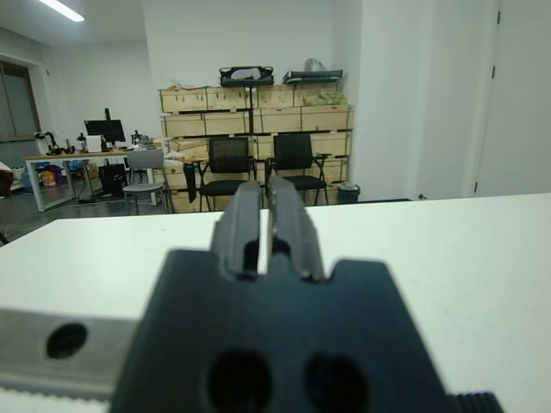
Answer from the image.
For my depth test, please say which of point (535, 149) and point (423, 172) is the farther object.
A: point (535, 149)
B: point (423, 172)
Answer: B
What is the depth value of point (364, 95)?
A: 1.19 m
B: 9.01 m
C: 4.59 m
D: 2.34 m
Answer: D
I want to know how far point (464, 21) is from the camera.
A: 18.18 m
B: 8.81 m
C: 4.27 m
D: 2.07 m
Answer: D
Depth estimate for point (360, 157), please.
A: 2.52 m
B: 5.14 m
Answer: A
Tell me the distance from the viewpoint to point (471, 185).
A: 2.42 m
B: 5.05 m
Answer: A
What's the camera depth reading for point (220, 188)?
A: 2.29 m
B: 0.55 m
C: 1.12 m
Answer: A
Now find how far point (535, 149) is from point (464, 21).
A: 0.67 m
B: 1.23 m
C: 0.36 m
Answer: B
